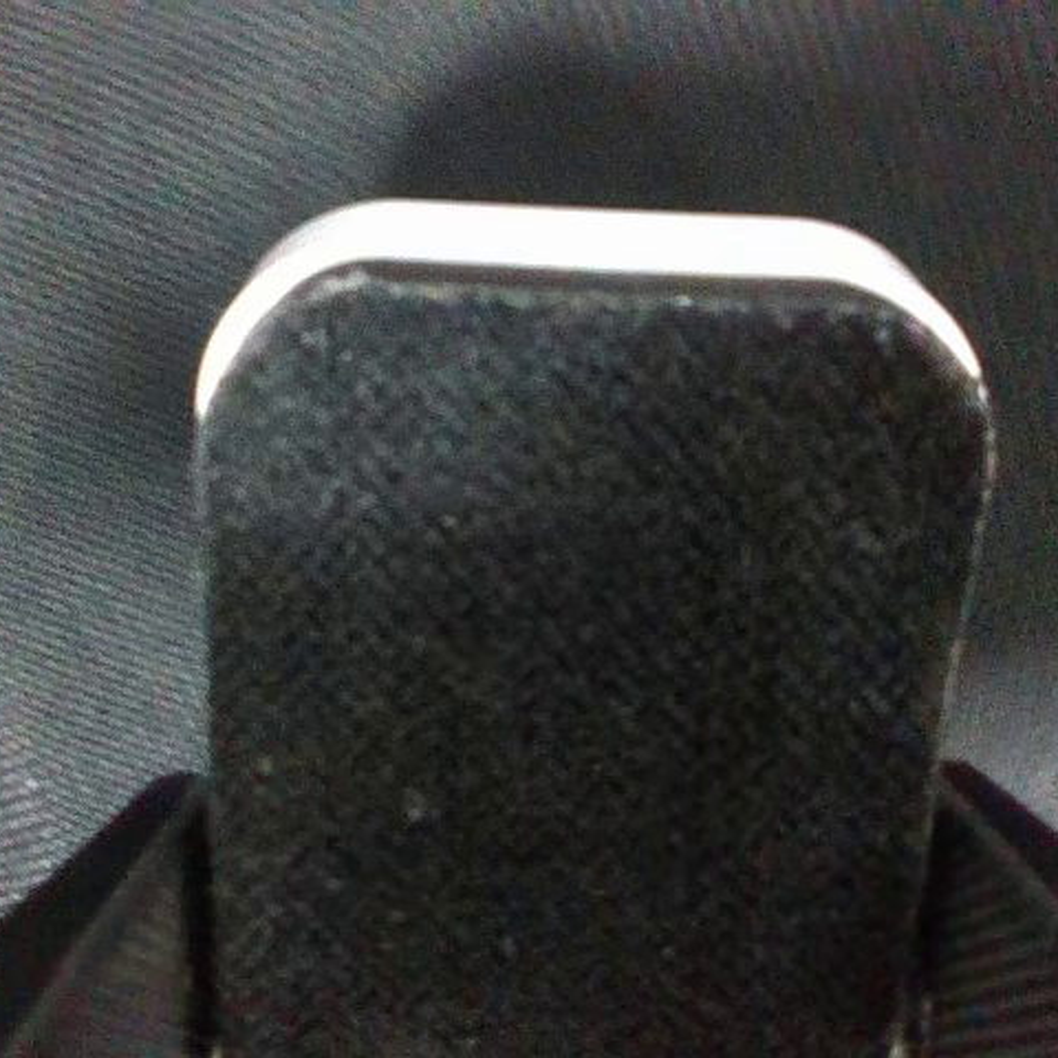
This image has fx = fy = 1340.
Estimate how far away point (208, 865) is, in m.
0.105
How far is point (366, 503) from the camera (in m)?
0.093
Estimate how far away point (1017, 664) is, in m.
0.155
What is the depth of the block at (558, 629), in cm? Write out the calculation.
Actual size ≈ 5.3 cm
Opposite edges: (206, 629), (957, 629)
Size in the image = 957 − 206 = 751 px
Depth = focal length × actual size ÷ size in the image = 1340 × 5.3 ÷ 751 = 9.5 cm
